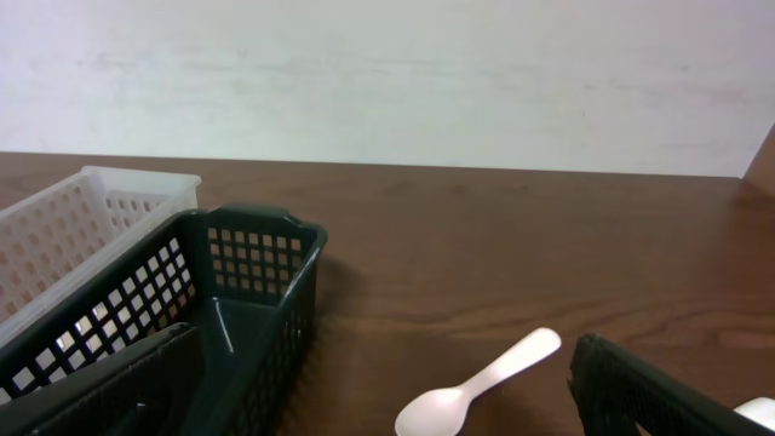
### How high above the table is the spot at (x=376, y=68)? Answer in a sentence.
The spot at (x=376, y=68) is 14.4 cm above the table.

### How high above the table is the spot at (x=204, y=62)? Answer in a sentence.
The spot at (x=204, y=62) is 14.7 cm above the table.

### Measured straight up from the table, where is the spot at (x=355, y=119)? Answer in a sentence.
Relative to the table, the height of the spot at (x=355, y=119) is 7.0 cm.

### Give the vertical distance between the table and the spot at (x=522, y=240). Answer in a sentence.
The spot at (x=522, y=240) is 0.0 cm above the table.

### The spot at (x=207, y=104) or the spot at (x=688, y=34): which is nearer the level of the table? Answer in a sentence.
Of the spot at (x=207, y=104) and the spot at (x=688, y=34), the spot at (x=207, y=104) is lower.

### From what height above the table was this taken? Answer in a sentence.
The lens's height over the table is 24.5 cm.

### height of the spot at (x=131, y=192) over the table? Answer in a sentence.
Measured up from the table, the spot at (x=131, y=192) is at 7.3 cm.

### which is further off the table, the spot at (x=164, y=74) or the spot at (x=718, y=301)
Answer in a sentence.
The one that's higher is the spot at (x=164, y=74).

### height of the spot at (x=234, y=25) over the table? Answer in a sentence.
Relative to the table, the height of the spot at (x=234, y=25) is 19.4 cm.

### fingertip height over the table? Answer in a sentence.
The fingertips are 16.6 cm off the table.

